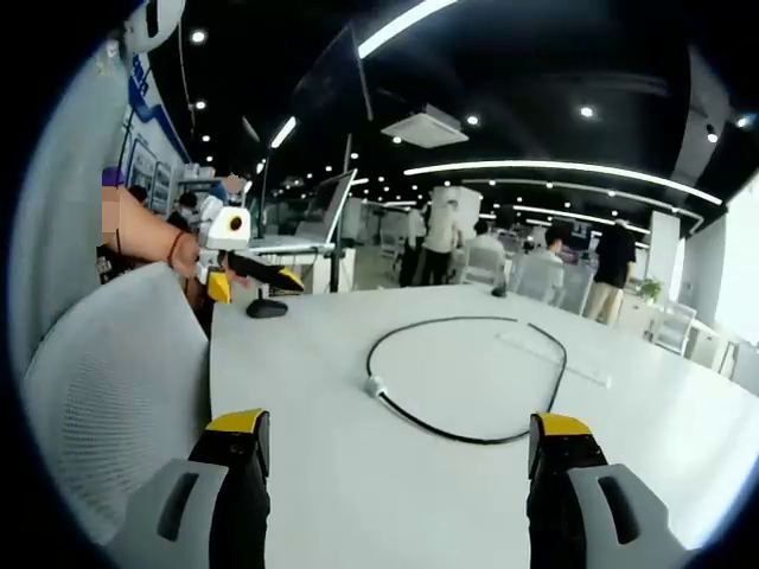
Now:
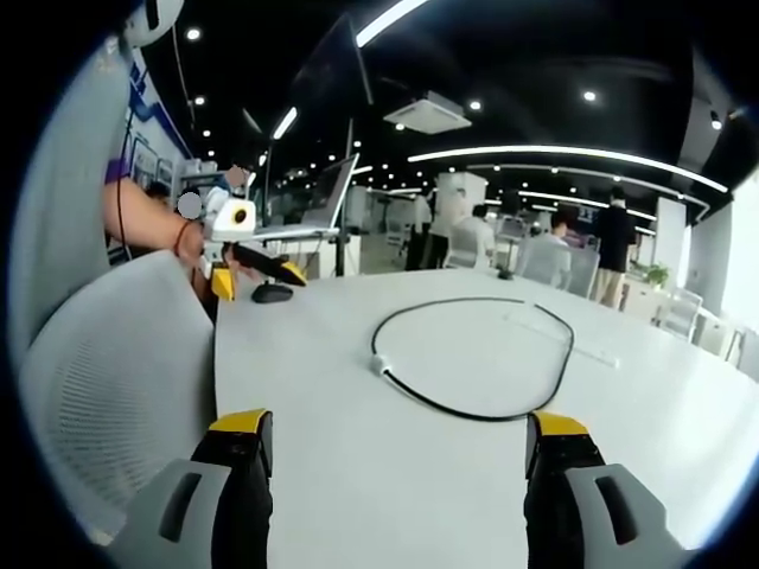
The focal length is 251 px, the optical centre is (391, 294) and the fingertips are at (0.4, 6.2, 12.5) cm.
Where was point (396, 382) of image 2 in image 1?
[391, 404]
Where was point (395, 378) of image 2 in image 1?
[390, 401]
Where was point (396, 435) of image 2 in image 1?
[391, 458]
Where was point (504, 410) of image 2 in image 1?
[498, 432]
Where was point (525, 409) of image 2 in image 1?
[519, 431]
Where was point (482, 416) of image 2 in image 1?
[476, 439]
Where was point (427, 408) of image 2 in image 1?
[422, 430]
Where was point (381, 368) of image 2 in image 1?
[376, 390]
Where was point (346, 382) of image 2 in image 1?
[341, 402]
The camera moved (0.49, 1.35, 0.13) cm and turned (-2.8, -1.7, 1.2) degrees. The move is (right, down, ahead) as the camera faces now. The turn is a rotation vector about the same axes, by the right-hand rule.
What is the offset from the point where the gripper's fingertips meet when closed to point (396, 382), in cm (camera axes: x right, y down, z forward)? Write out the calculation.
In image 1: (391, 404)
Lens distortion: small
Without the rotation = (391, 404) rotated by (2.8, 1.7, -1.2) degrees = (401, 390)
Parallax in y = 390 - 382 = 8 px, too small to triangulate
Depth: about 28.9 cm
Right of the camera: about 0.7 cm
Down from the camera: about 10.5 cm
Offset = (right, down, depth) - fingertips = (0.7, 10.5, 28.9) - (0.4, 6.2, 12.5) = (0.3, 4.3, 16.4) cm
Would closing now pinch that exact spot? no
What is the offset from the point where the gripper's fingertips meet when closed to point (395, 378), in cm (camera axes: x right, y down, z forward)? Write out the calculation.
In image 1: (390, 401)
Lens distortion: small
Without the rotation = (390, 401) rotated by (2.8, 1.7, -1.2) degrees = (399, 387)
Parallax in y = 387 - 378 = 9 px, too small to triangulate
Depth: about 29.4 cm
Right of the camera: about 0.5 cm
Down from the camera: about 10.2 cm
Offset = (right, down, depth) - fingertips = (0.5, 10.2, 29.4) - (0.4, 6.2, 12.5) = (0.1, 4.0, 16.9) cm
Would closing now pinch that exact spot? no
